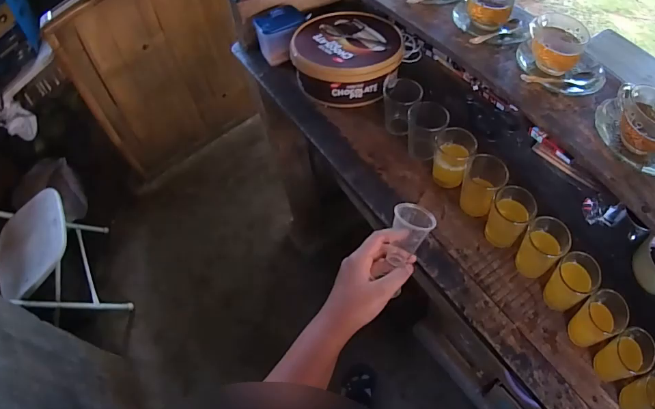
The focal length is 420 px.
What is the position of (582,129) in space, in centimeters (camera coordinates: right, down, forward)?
(33.1, -10.6, 47.6)

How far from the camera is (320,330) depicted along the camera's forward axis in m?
0.427

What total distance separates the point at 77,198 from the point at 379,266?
195.4cm

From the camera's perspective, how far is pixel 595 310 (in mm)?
422

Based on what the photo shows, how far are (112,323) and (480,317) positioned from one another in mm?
1523

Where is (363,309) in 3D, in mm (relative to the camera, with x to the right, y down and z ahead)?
(37, 110, 432)

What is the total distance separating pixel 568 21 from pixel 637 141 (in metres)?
0.218

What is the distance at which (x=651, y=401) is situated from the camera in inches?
14.61

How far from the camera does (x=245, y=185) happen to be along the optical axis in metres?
1.842

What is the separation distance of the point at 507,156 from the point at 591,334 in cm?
32.7

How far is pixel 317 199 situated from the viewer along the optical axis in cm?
136.7

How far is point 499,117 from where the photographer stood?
698 mm

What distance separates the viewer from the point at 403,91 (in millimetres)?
762

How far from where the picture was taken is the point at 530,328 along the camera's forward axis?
48.7 centimetres

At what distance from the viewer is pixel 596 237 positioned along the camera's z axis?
0.549 m

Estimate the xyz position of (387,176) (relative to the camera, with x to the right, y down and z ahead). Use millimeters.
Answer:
(92, -43, 640)
